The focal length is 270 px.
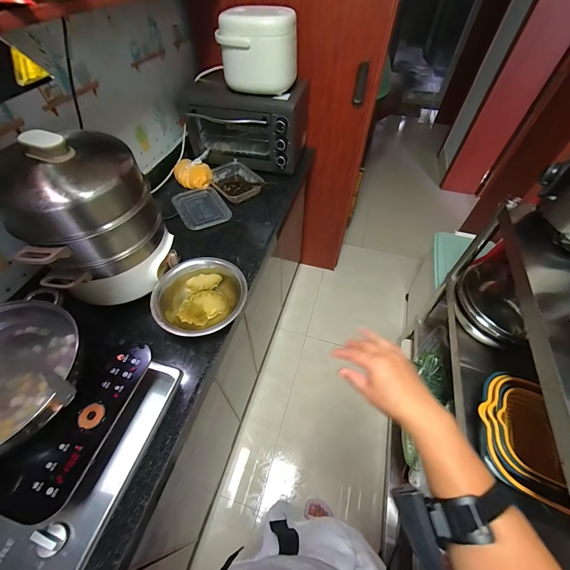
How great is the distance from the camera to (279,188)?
109.2cm

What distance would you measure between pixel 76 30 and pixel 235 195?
54.6cm

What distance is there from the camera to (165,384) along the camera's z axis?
23.74 inches

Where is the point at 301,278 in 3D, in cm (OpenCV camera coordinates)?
(10.6, -4.4, 175.4)

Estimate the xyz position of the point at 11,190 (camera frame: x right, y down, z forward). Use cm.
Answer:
(-46.9, -16.2, 47.2)

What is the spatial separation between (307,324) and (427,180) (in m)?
1.82

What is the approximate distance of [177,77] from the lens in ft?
3.44

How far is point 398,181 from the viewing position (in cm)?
242.9

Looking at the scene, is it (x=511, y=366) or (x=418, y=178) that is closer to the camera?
(x=511, y=366)

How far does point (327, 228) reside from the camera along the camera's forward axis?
1497 millimetres

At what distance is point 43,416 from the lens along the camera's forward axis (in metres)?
0.43

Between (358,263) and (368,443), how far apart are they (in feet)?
4.10

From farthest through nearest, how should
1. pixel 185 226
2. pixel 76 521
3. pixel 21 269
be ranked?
1. pixel 185 226
2. pixel 21 269
3. pixel 76 521

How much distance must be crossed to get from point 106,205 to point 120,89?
543 millimetres

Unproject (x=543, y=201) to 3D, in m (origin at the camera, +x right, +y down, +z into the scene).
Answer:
(0.611, -0.198, 0.650)

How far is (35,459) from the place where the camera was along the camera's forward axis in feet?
1.55

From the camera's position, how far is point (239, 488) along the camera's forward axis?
1.16 m

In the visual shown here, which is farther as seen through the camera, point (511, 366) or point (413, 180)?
point (413, 180)

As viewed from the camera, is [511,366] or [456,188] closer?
[511,366]

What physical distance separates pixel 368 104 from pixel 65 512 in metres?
1.42

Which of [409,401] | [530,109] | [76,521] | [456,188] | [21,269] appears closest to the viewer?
[409,401]

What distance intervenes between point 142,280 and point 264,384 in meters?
0.91

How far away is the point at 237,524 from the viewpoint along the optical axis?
1.07 meters
